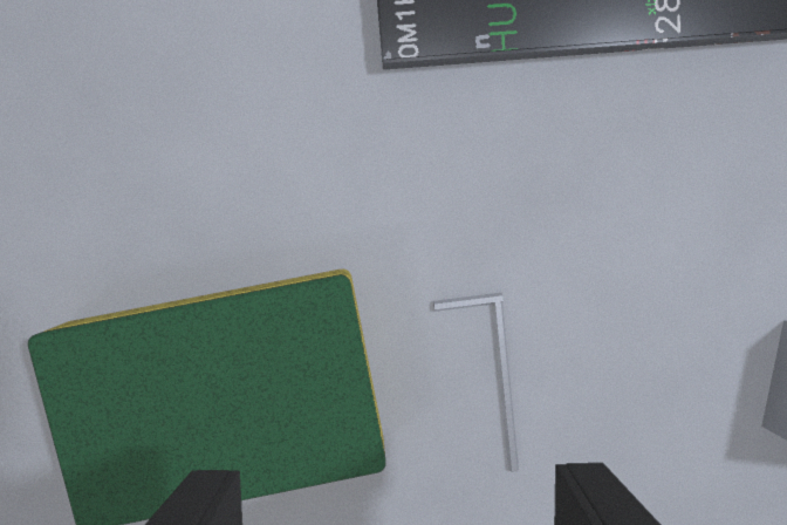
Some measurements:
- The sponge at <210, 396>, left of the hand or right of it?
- left
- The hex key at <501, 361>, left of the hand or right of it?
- right
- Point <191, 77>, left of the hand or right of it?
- left
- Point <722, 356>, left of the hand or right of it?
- right
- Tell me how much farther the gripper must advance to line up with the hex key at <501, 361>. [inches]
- 3.5 in
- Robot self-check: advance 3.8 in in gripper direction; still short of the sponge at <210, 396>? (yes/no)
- no
